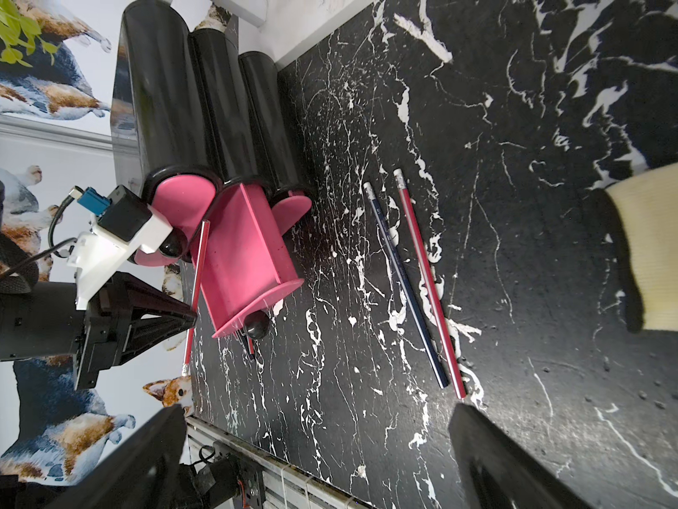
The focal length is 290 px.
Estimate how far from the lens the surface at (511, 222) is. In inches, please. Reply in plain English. The range from the camera to the surface at (511, 222) is 8.3 in.
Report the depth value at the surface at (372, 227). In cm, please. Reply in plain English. From the lens, the surface at (372, 227) is about 29.7 cm away.
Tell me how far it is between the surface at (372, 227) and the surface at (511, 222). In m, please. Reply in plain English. Going straight from the surface at (372, 227) to the surface at (511, 222) covers 0.123 m.
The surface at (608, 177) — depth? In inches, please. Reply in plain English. From where the picture was taken, the surface at (608, 177) is about 7.0 in away.
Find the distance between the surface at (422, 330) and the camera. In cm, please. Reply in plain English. Along the camera's viewing axis, the surface at (422, 330) is 25.4 cm out.
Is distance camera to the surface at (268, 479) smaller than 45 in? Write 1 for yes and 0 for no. 1
